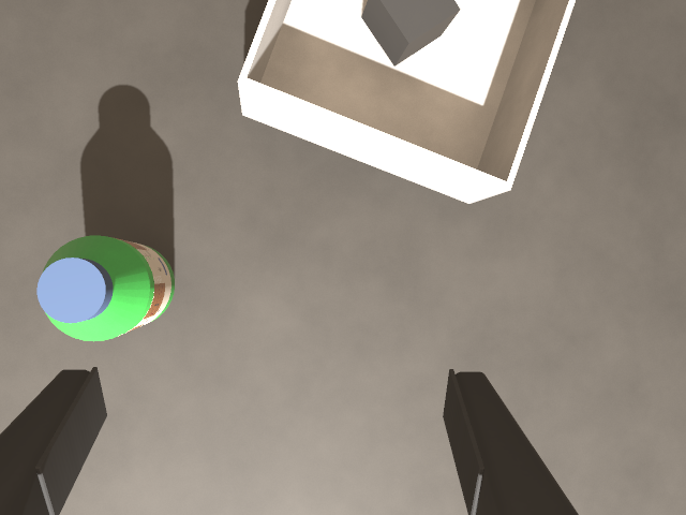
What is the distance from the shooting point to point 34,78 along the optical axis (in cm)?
37.5

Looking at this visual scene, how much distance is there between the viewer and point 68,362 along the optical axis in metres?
0.373

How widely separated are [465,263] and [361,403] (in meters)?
0.124

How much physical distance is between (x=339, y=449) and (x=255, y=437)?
2.30 inches

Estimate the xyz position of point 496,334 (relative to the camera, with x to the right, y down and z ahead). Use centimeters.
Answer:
(11.1, 5.5, 41.4)

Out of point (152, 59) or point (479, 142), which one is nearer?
point (152, 59)

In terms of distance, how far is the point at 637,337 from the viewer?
42.8 cm

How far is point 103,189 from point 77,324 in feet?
0.426

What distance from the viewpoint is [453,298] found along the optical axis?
1.345 feet

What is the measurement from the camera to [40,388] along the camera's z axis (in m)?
0.371

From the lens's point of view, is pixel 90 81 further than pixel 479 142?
No

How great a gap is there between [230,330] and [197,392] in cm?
4.6

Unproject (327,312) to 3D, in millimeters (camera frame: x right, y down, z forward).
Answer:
(-11, 38, 397)

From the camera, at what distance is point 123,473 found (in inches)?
14.82

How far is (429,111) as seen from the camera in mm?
408

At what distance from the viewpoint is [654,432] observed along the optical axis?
42.8 centimetres
